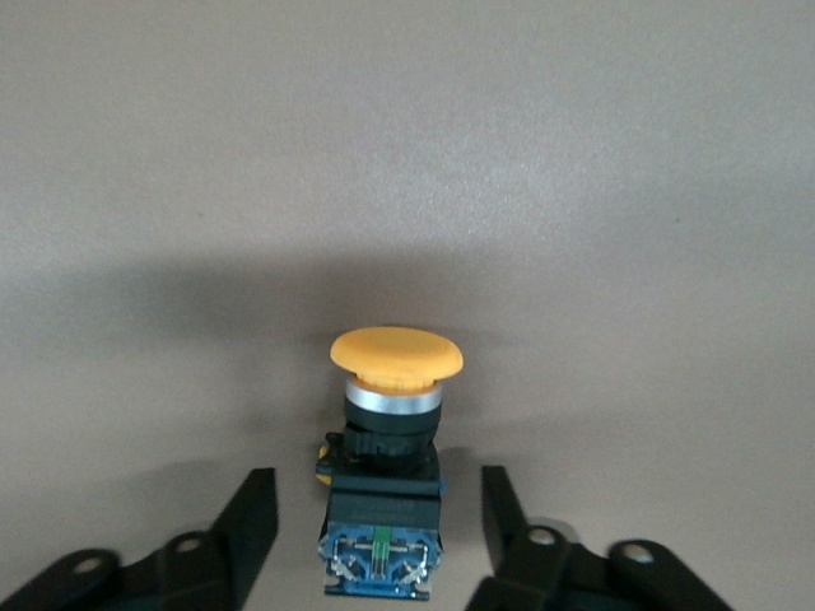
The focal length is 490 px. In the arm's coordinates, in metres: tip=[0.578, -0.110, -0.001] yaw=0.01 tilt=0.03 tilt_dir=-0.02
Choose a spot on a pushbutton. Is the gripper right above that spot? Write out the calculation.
Pushbutton: at (389, 476)
Going straight down, the gripper lands at: (378, 486)
Offset right in the picture: about 0.004 m
Offset up in the picture: about 0.014 m
Picture right, in the arm's axes = (cos(yaw), sin(yaw)) = (cos(0.01), sin(0.01)) = (1.000, 0.010)
Picture up, in the arm's axes = (-sin(yaw), cos(yaw)) = (-0.010, 1.000)
Move = offset right * picture right + offset up * picture up = 0.004 * (1.000, 0.010) + 0.014 * (-0.010, 1.000) = (0.004, 0.014) m
Goal = tip + move = (0.578, -0.110) + (0.004, 0.014) = (0.582, -0.096) m
Distance to move = sqrt(0.004^2 + 0.014^2) = 0.015 m
Lined up (within 0.02 m)? 0.015 < 0.02, so yes
